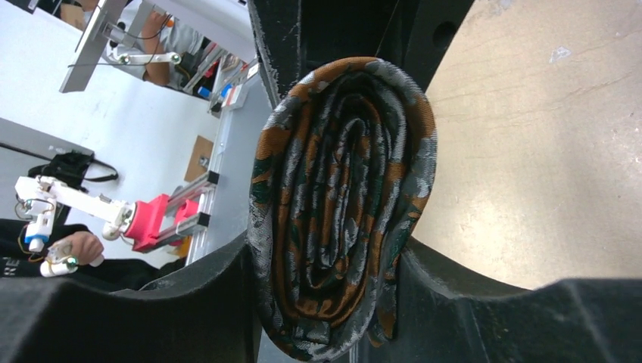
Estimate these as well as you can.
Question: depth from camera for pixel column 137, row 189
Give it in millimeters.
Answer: 2508 millimeters

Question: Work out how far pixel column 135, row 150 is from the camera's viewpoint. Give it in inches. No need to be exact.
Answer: 100 inches

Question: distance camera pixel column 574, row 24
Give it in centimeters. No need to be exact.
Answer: 30 centimeters

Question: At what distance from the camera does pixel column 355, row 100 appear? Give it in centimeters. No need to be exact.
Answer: 11 centimeters

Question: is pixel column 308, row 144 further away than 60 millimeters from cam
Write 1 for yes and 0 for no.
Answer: 1

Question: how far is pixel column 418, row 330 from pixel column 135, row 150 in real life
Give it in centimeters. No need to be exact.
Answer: 292 centimeters

